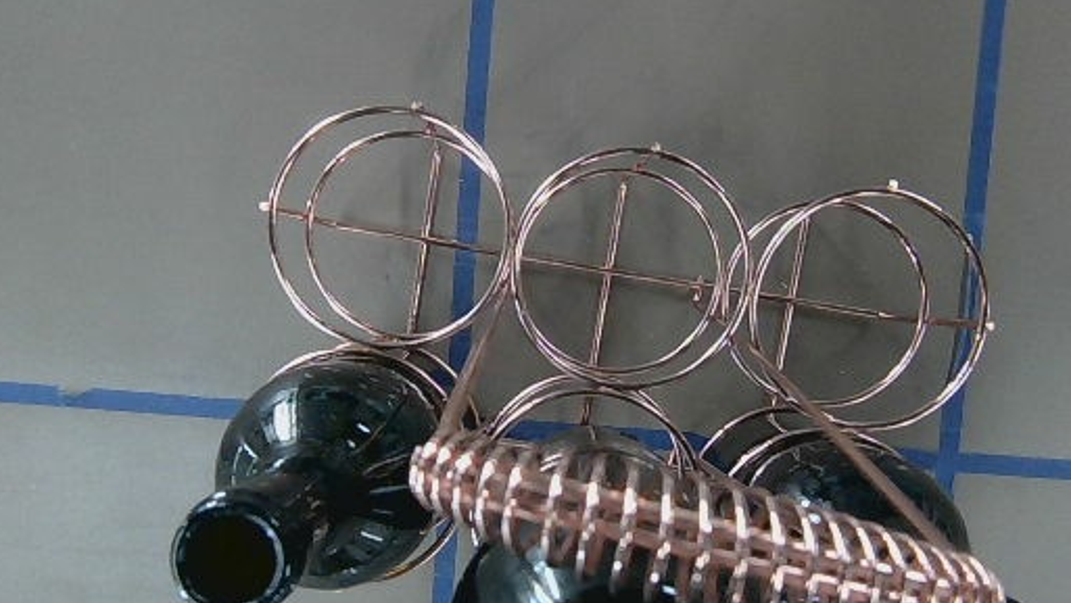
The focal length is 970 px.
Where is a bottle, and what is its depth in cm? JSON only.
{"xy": [310, 505], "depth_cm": 22.9}
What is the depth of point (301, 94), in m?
0.45
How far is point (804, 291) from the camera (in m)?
0.46
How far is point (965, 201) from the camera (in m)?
0.45
